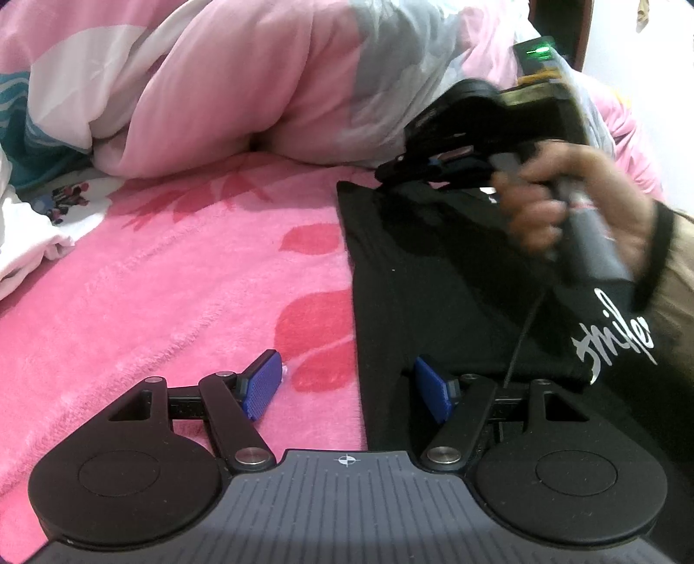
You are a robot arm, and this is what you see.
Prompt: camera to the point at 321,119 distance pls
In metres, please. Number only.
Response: 0.270

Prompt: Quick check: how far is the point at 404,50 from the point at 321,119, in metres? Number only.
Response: 0.100

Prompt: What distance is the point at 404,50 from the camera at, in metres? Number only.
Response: 0.211

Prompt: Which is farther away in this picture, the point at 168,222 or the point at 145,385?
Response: point at 168,222

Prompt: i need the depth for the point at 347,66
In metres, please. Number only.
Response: 0.212

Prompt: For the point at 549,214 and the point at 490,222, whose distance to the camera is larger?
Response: point at 490,222

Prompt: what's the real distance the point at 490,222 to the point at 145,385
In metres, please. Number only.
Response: 0.306

